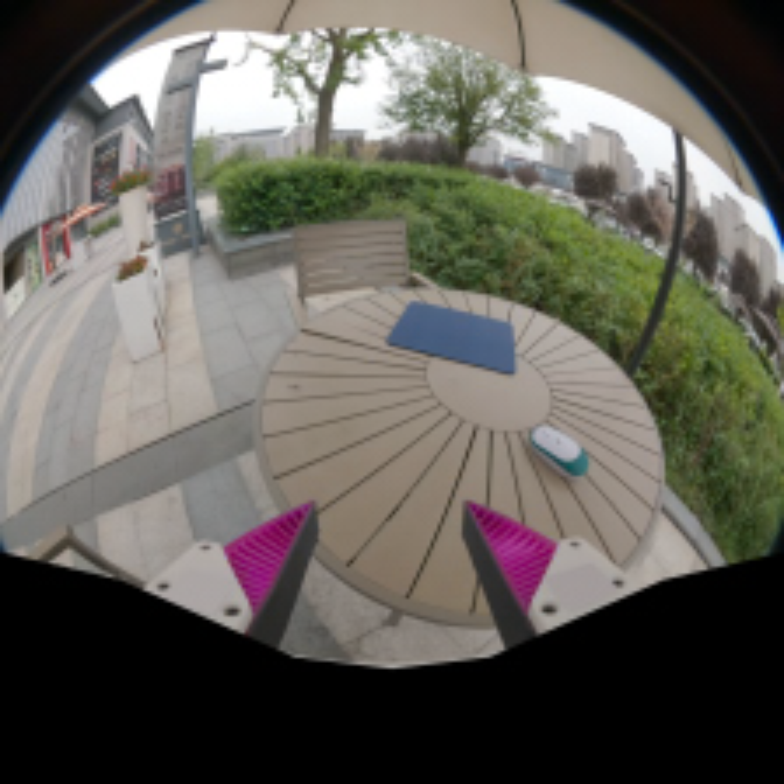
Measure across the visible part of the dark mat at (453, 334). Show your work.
Physical size ≈ 24.9 cm
Opposite edges: (400, 321), (512, 349)
Apparent size = sqrt((512 - 400)^2 + (349 - 321)^2) = 115 px
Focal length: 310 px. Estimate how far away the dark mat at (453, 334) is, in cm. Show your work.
Depth = focal length * physical size / apparent size = 310 * 24.9 / 115 = 67.1 cm
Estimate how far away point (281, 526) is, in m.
0.121
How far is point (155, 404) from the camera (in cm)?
137.0
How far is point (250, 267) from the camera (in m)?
2.710
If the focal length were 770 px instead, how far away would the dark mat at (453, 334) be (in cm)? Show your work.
Depth = focal length * physical size / apparent size = 770 * 24.9 / 115 = 166.7 cm
